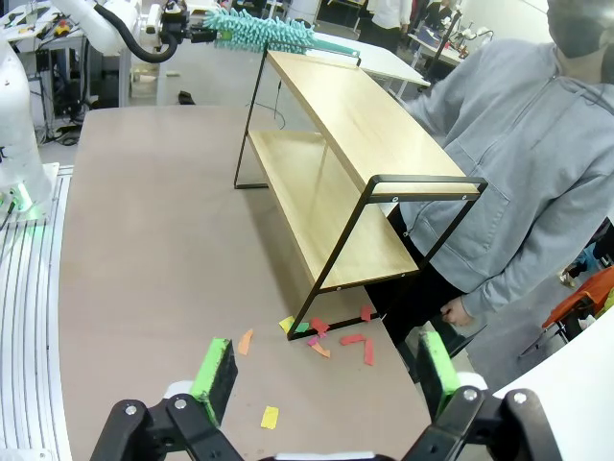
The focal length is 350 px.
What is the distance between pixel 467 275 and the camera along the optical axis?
0.667m

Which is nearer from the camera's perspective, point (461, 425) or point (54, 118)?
point (461, 425)

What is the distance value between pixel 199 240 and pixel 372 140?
403mm

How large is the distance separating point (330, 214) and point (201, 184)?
0.358m

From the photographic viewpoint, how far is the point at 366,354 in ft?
1.879

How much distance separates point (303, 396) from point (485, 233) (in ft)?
1.444

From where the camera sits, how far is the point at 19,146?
736mm

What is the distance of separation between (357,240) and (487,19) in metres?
5.047

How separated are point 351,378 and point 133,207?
54.8 centimetres

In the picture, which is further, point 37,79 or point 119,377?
point 37,79

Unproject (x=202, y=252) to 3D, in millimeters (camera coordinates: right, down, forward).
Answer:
(-180, 22, 654)

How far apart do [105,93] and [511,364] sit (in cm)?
296.7

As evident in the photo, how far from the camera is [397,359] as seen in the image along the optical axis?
0.577 meters

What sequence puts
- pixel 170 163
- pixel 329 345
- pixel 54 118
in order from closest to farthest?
pixel 329 345 < pixel 170 163 < pixel 54 118

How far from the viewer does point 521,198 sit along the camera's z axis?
0.528 m

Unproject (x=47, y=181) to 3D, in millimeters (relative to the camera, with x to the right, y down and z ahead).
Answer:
(-770, -183, 882)

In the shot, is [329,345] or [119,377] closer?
[119,377]

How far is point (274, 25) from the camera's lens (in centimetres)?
70.4

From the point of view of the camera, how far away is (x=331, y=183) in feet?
1.967

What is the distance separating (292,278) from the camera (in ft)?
2.135

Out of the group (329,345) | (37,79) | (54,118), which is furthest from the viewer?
(54,118)

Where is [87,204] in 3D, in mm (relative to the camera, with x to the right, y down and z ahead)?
(-455, -79, 669)

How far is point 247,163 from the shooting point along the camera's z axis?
0.843 metres
